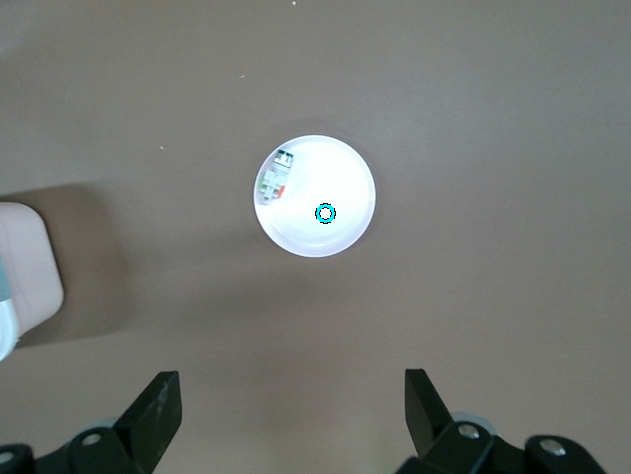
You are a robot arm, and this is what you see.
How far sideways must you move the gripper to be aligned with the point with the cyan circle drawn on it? Right by 3 cm.
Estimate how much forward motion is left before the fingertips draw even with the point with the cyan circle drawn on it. Approximately 44 cm.
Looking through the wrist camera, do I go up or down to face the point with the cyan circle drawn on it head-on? Up.
